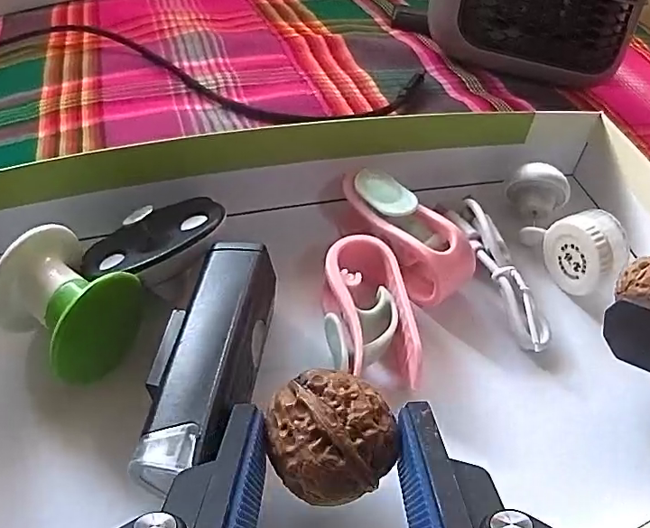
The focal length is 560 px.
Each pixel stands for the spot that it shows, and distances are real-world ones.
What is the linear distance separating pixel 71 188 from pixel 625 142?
203mm

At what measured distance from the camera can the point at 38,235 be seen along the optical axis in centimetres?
13.4

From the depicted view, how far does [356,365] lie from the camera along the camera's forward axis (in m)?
0.139

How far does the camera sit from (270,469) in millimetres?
133

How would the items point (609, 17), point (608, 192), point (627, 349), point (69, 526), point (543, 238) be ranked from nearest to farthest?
point (69, 526) → point (627, 349) → point (543, 238) → point (608, 192) → point (609, 17)

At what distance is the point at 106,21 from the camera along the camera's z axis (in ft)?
0.953

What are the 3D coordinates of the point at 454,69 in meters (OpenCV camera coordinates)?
(0.071, -0.107, 0.287)

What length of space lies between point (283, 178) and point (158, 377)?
83mm

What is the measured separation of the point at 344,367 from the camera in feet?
0.460

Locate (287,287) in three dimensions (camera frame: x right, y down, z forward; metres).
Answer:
(-0.012, 0.007, 0.173)

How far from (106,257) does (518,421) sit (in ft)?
0.420

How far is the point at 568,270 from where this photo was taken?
17.9 centimetres

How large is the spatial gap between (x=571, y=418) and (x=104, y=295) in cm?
13.6

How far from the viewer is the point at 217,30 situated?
0.957 ft

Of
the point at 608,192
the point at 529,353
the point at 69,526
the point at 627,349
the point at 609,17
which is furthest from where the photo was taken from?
the point at 609,17

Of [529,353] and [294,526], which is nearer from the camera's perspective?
[294,526]

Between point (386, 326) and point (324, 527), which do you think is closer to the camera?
point (324, 527)

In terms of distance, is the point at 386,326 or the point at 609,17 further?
the point at 609,17

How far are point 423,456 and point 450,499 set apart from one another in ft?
0.044

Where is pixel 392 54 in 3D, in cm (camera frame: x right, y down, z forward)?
(3.7, -11.5, 28.8)

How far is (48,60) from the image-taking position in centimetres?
25.6

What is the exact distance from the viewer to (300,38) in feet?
0.943

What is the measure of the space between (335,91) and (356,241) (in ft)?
0.386
